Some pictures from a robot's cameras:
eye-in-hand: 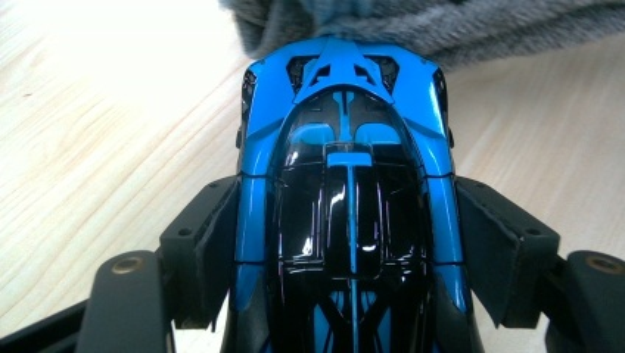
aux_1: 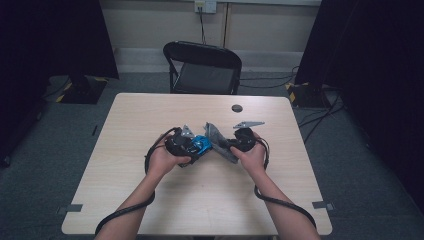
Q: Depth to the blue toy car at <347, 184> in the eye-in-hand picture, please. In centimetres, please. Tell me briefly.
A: 7.8 centimeters or so.
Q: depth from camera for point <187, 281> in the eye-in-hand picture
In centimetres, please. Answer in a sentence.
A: I'd estimate 6.2 centimeters.
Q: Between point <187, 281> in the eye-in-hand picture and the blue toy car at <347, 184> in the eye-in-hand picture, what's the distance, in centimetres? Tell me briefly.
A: ~4.1 centimeters
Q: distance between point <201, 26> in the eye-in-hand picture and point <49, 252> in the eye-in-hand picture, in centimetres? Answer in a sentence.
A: I'd say 16.3 centimeters.
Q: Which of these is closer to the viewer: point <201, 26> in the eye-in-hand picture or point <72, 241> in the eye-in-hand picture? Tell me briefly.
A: Going with point <72, 241> in the eye-in-hand picture.
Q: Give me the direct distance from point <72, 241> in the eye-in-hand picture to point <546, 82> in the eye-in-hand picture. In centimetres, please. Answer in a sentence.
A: I get 27.3 centimeters.
